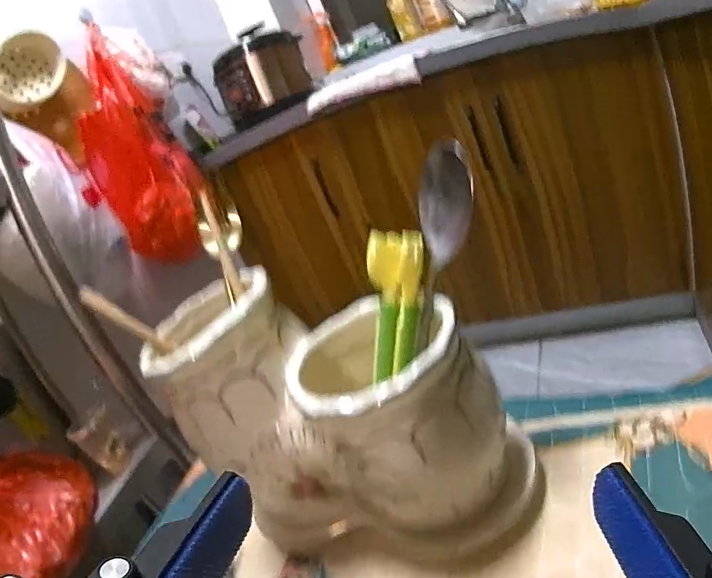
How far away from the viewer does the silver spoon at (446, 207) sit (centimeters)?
18.7 cm
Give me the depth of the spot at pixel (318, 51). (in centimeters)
153.2 cm
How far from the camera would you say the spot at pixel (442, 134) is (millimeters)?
946 mm
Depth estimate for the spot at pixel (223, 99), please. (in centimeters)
117.4 cm
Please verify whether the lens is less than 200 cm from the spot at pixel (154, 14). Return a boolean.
True
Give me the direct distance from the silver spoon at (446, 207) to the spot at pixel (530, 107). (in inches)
32.0 in
